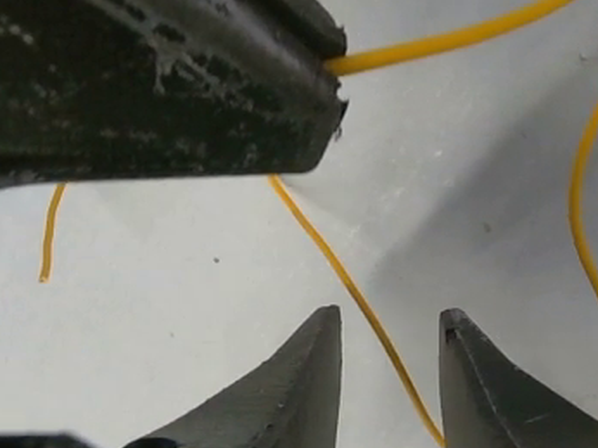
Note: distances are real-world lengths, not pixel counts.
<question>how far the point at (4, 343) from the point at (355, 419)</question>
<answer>Around 12.0 cm, point to point.</answer>
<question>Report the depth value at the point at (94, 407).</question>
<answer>Its depth is about 21.9 cm.</answer>
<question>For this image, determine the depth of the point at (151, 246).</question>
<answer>Roughly 19.5 cm.</answer>
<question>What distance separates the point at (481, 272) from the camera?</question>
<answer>Maybe 15.6 cm.</answer>
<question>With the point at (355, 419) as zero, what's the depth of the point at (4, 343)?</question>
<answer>Around 4.8 cm deeper.</answer>
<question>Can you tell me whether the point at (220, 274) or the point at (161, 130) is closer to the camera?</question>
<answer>The point at (161, 130) is closest.</answer>
